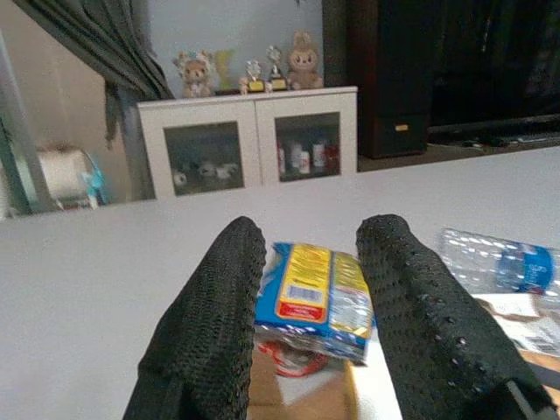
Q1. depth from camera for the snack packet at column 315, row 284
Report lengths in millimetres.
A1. Around 294 mm

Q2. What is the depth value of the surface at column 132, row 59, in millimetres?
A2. Around 1204 mm

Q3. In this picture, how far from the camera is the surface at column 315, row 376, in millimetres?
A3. Around 238 mm

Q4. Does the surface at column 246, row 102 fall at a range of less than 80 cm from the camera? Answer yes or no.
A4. No

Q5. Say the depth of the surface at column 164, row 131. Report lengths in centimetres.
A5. Around 105.9 cm

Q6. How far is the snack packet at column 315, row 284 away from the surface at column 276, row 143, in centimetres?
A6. Around 90.9 cm

